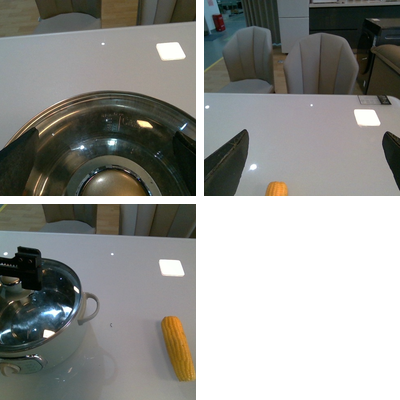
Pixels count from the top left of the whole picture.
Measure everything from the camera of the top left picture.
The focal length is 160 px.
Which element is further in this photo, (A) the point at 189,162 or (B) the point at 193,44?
(B) the point at 193,44

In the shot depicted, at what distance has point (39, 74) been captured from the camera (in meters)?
0.43

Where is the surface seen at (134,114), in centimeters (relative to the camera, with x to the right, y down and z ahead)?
(4.4, 2.0, 19.7)

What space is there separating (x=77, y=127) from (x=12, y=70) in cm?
35.1

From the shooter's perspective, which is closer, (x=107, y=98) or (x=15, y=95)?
(x=107, y=98)

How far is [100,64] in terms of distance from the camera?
438 mm

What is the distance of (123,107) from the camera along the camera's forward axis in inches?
7.75

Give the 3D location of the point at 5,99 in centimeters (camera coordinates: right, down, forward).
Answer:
(-22.7, 0.3, 38.6)

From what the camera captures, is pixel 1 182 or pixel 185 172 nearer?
pixel 1 182

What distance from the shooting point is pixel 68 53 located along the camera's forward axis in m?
0.48

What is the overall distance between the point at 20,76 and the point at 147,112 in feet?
1.20

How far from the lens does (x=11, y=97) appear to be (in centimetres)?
38.9

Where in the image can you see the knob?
(112,184)

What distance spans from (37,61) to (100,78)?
0.654 ft

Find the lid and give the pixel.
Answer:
[123,122]

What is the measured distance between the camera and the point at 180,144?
3.66 inches

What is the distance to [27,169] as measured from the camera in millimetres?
86

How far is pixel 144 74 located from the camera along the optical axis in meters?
0.41
